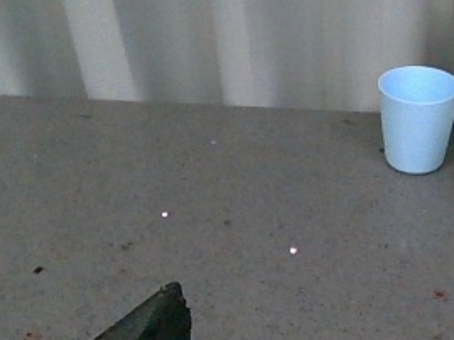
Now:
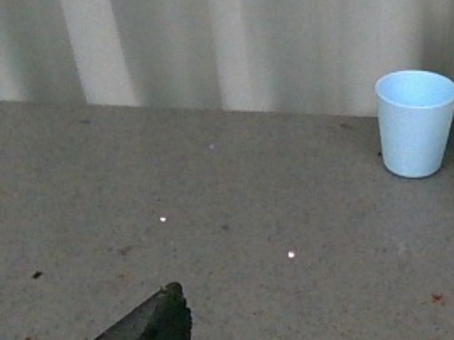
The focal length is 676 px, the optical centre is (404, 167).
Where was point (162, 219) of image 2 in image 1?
[164, 214]
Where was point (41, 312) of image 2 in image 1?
[42, 307]
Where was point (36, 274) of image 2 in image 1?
[37, 270]
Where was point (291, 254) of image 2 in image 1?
[293, 250]
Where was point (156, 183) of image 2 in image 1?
[157, 178]
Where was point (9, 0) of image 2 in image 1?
out of view
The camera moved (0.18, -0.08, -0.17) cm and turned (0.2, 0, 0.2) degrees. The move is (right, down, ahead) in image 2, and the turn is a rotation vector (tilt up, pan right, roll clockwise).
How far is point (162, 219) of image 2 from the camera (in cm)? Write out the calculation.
In image 1: (164, 214)
Lens distortion: small
Corrected for the turn = (164, 214) rotated by (-0.2, 0, -0.2) degrees = (164, 217)
Parallax in x = 164 - 162 = 2 px, too small to triangulate
Depth by eye: about 58.8 cm
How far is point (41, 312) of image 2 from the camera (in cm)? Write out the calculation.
In image 1: (42, 307)
Lens distortion: small
Corrected for the turn = (42, 307) rotated by (-0.2, 0, -0.2) degrees = (42, 311)
Parallax in x = 42 - 41 = 1 px, too small to triangulate
Depth by eye: about 48.7 cm
